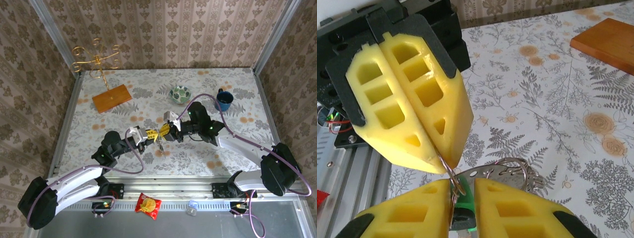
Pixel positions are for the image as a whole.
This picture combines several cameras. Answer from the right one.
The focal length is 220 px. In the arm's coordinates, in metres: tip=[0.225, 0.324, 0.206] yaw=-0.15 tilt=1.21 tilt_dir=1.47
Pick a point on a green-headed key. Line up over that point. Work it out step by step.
Green-headed key: pixel (462, 218)
Going straight down, the gripper lands at: (465, 198)
Error right in the picture ≈ -0.002 m
Error up in the picture ≈ -0.005 m
Picture right, in the arm's axes = (cos(yaw), sin(yaw)) = (cos(-0.15), sin(-0.15)) = (0.989, -0.149)
Picture up, in the arm's axes = (-sin(yaw), cos(yaw)) = (0.149, 0.989)
Move = error right × picture right + error up × picture up = -0.002 × (0.989, -0.149) + (-0.005) × (0.149, 0.989) = (-0.003, -0.005) m
Goal = tip + move = (0.225, 0.324) + (-0.003, -0.005) = (0.222, 0.319) m
Distance to move = √((-0.003)² + (-0.005)²) = 0.006 m
Already lined up (within 0.02 m)? 0.006 < 0.02, so yes
